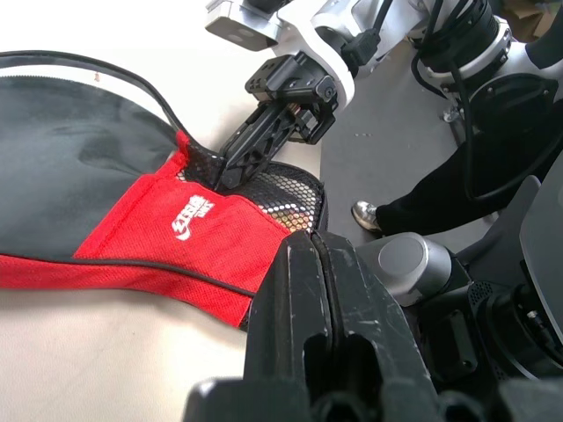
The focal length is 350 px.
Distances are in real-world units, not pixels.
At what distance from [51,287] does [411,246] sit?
0.326m

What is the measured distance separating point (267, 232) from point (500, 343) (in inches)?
7.69

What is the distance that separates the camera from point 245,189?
246 mm

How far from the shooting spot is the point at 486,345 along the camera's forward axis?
0.879 feet

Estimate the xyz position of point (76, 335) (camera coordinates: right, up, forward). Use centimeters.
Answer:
(-11.3, -6.7, 18.7)

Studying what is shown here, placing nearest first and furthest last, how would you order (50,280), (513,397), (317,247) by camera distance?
(513,397) < (317,247) < (50,280)

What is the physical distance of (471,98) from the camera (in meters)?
0.303

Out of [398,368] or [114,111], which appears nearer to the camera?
[398,368]

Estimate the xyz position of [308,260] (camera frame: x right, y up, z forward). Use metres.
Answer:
(0.005, -0.010, 0.074)

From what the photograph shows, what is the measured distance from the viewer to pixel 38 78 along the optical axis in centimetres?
21.3

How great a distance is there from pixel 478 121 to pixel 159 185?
11.25 inches

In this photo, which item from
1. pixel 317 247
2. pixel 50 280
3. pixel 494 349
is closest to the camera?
pixel 317 247

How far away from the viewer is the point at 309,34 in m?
0.221

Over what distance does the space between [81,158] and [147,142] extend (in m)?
0.041

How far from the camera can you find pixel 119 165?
21.4 cm

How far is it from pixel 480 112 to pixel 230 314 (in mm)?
279

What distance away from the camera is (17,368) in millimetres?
171

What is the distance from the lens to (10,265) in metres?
0.163

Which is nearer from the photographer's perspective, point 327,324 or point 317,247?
point 327,324

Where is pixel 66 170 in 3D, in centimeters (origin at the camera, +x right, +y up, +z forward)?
(-12.5, 2.5, 19.8)

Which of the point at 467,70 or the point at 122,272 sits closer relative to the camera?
the point at 122,272

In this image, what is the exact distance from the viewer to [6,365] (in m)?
0.170

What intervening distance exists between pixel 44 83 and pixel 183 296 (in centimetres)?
15.9
